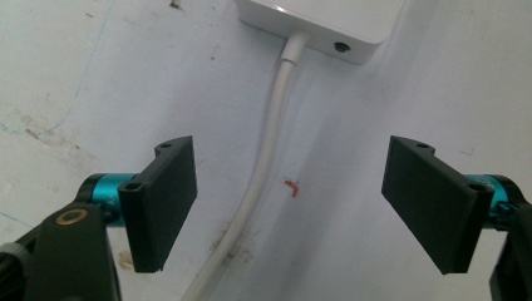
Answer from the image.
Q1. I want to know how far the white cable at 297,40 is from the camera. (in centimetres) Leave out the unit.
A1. 14.7

